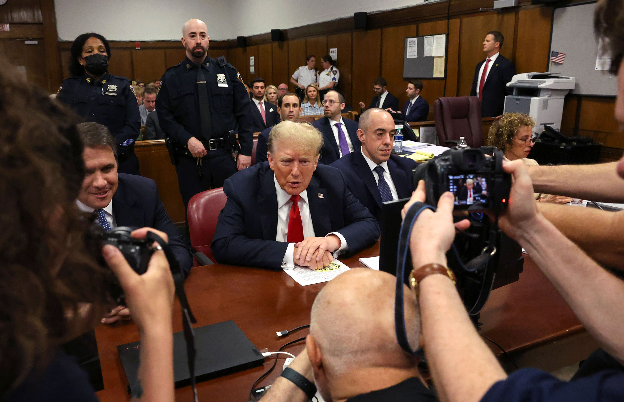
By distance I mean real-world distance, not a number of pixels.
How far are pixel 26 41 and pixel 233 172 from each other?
855 centimetres

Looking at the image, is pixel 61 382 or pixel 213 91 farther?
pixel 213 91

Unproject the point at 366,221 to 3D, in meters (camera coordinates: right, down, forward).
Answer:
(0.26, 0.10, 2.35)

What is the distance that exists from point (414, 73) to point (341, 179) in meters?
6.06

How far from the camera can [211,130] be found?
410cm

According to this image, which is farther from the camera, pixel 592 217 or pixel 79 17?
pixel 79 17

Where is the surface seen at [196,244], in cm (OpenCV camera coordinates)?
(-59, 22, 247)

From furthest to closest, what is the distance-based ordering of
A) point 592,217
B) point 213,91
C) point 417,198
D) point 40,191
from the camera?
point 213,91
point 592,217
point 417,198
point 40,191

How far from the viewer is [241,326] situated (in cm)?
155

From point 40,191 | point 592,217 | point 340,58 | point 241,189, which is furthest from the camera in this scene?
point 340,58

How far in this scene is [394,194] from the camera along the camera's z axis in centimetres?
335

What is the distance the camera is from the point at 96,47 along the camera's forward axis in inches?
154

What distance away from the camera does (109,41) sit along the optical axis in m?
11.1

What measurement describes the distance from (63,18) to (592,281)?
1194cm

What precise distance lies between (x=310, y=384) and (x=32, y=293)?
0.68m

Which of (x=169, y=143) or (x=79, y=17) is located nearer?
(x=169, y=143)

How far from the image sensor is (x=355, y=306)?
3.17 feet

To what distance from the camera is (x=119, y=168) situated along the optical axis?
13.6 ft

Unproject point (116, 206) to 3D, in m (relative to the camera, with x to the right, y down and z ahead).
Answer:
(-0.88, 0.02, 2.17)

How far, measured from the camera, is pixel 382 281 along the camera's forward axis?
101cm

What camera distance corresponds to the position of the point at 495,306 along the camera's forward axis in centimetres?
169

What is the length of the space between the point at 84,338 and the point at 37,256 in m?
0.37

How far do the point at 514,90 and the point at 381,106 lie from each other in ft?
8.89
